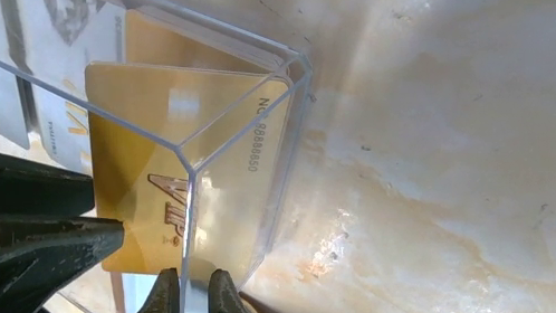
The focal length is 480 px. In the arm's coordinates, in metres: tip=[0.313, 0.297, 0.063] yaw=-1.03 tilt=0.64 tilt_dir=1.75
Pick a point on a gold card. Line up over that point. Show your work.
Gold card: pixel (170, 100)
Going straight down, the gripper lands at: (236, 241)
Gap right in the image: about -0.016 m
Gap up in the image: about 0.051 m
Image right, in the arm's axes = (cos(yaw), sin(yaw)) = (cos(-1.03), sin(-1.03)) = (0.515, -0.857)
Image up, in the arm's axes = (-sin(yaw), cos(yaw)) = (0.857, 0.515)
Move = gap right * image right + gap up * image up = -0.016 * (0.515, -0.857) + 0.051 * (0.857, 0.515) = (0.035, 0.040) m
Goal = tip + move = (0.313, 0.297) + (0.035, 0.040) = (0.348, 0.337) m
Length of the move = sqrt(0.035^2 + 0.040^2) = 0.053 m
Lined up already (within 0.02 m)? 0.053 >= 0.02, so no
